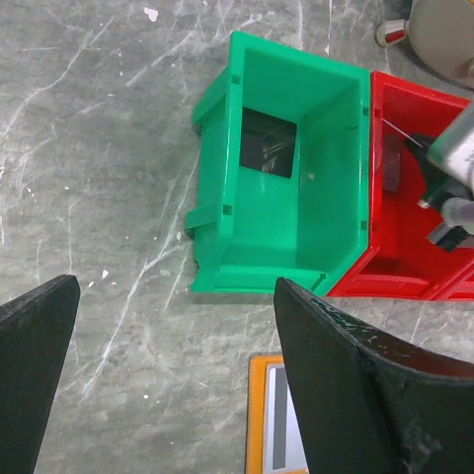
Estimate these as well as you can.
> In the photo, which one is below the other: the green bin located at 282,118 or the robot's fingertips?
the robot's fingertips
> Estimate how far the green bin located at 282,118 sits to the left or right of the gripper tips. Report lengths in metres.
right by 0.081
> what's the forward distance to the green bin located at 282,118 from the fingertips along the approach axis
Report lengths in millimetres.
235
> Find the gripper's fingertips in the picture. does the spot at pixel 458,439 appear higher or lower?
lower
